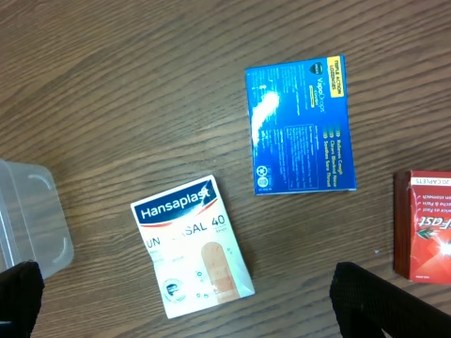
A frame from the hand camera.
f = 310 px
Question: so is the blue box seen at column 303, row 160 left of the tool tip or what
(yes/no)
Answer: No.

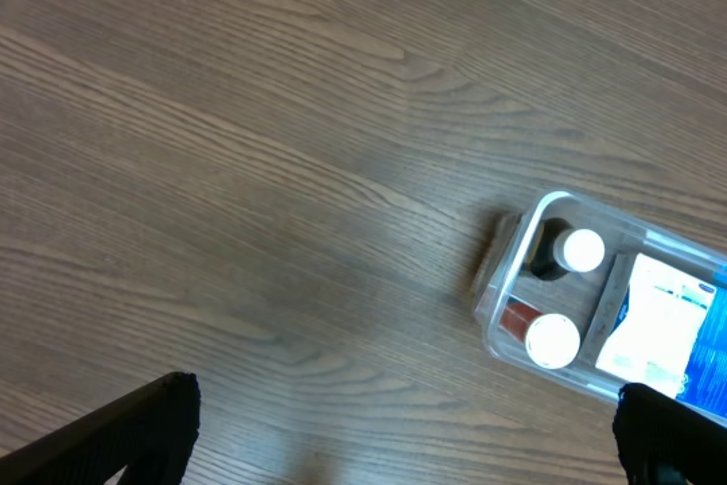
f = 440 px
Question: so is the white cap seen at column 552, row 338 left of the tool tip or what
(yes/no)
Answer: No.

